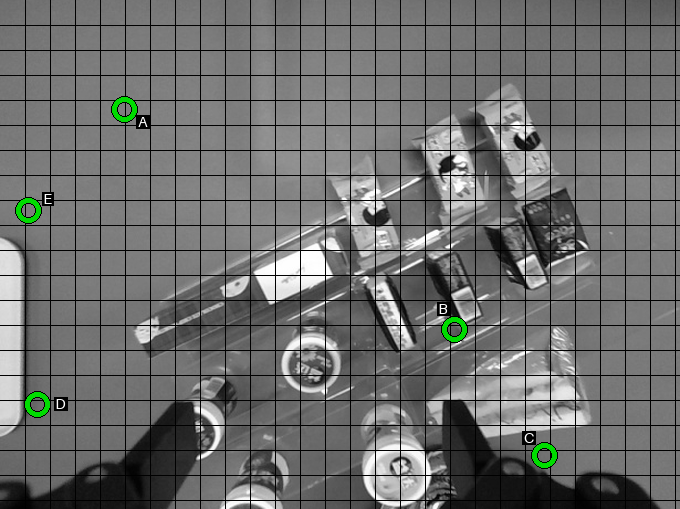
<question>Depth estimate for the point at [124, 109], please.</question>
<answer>About 54.5 cm.</answer>
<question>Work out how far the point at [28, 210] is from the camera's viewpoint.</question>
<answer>About 55.5 cm.</answer>
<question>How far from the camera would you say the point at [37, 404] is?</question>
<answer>About 57.5 cm.</answer>
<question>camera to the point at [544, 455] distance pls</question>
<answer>About 58.0 cm.</answer>
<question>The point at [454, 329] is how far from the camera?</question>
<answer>About 56.2 cm.</answer>
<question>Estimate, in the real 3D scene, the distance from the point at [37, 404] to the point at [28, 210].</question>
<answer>About 26.1 cm.</answer>
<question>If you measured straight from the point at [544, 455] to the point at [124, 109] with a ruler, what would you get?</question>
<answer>About 72.8 cm.</answer>
